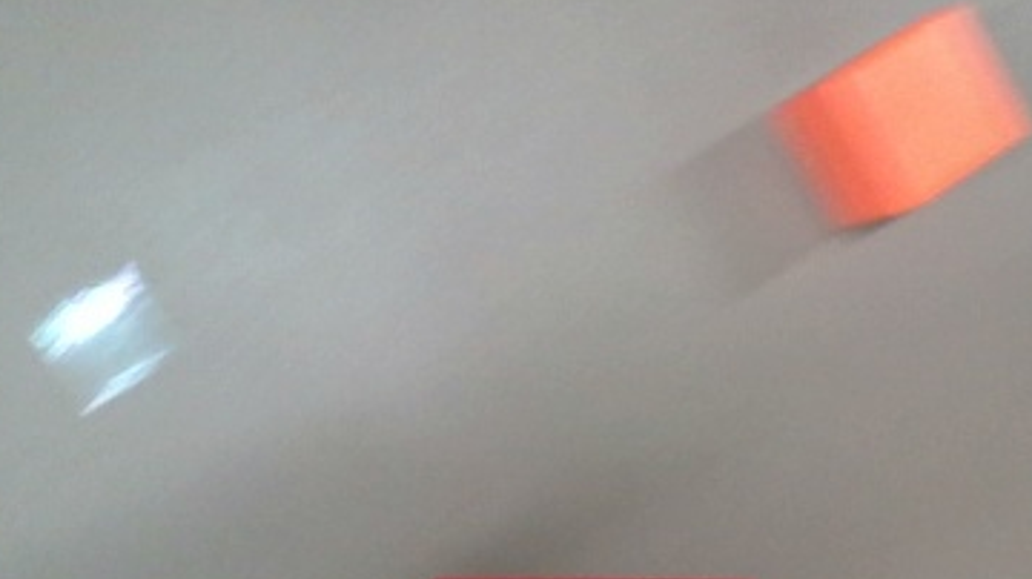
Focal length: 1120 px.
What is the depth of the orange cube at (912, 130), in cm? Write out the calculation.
Real span ≈ 5.1 cm
Endpoints: (865, 51), (946, 186)
Span in pixels = √((946 - 865)² + (186 - 51)²) = 157 px
Depth = focal length × real span / span in pixels = 1120 × 5.1 / 157 = 36.4 cm
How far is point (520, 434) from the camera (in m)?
0.367
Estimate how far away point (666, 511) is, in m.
0.381
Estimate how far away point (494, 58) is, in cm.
36.3
